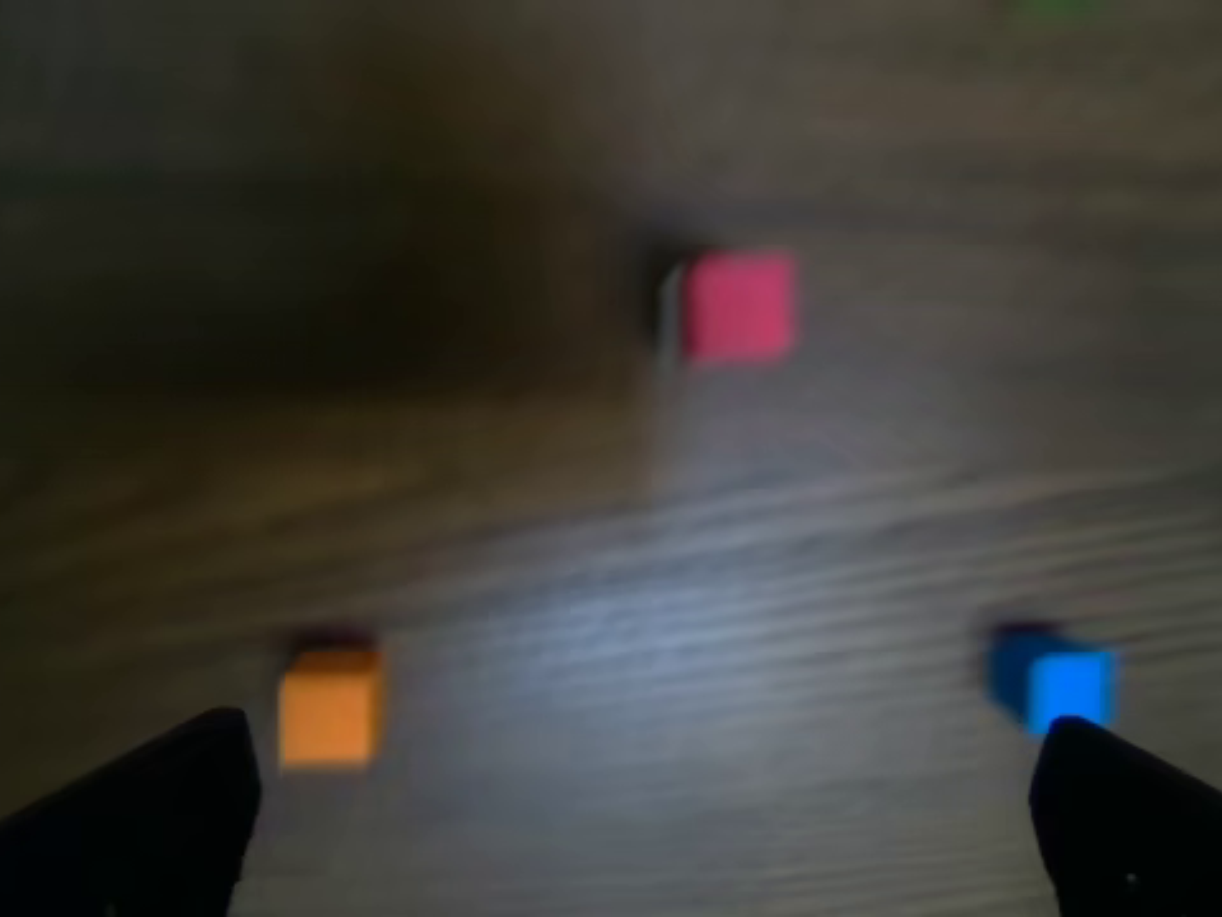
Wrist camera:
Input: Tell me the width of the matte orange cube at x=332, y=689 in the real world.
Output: About 3 centimeters
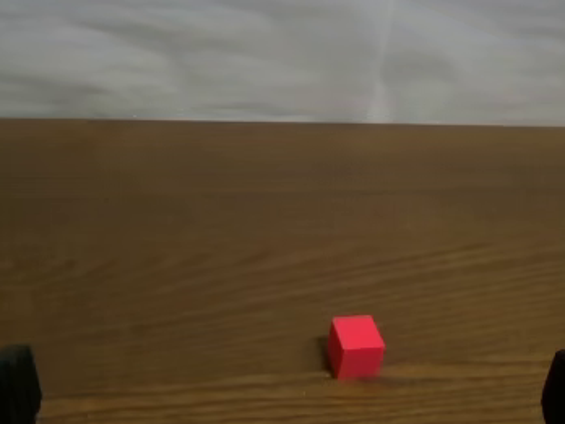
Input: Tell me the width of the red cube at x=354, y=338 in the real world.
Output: About 3 centimeters
